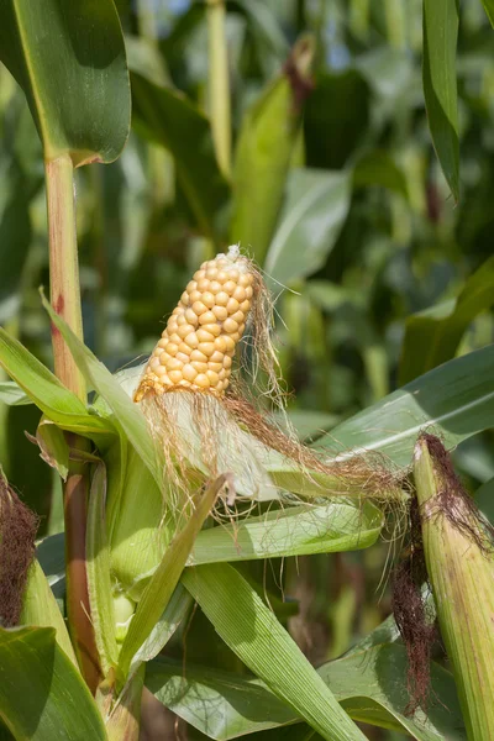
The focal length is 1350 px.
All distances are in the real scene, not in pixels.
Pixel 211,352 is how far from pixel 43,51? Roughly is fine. 0.19 metres
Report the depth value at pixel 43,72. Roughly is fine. 0.73 metres
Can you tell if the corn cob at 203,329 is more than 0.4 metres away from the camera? yes
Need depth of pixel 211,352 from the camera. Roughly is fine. 0.71 metres
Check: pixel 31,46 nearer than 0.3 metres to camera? no
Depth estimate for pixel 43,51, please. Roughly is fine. 0.72 metres
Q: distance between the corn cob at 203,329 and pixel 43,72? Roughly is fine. 0.16 metres
